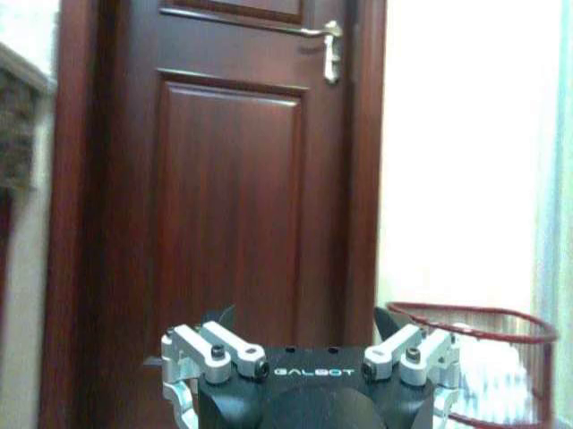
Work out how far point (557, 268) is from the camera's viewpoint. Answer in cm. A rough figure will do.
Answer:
79 centimeters
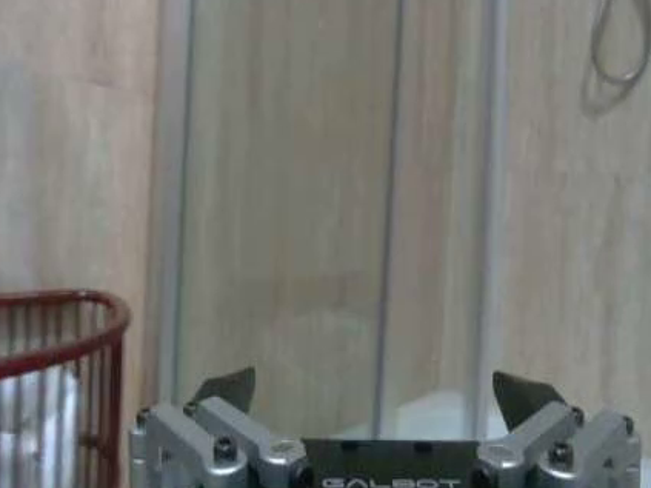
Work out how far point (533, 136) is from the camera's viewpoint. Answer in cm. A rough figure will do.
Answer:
118 centimeters
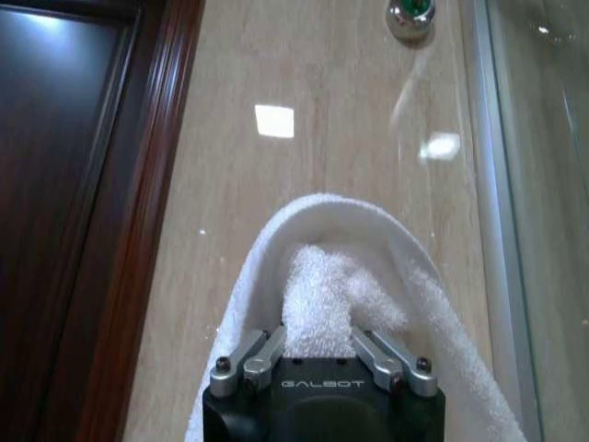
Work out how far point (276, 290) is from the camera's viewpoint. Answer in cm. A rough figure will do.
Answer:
18 centimeters
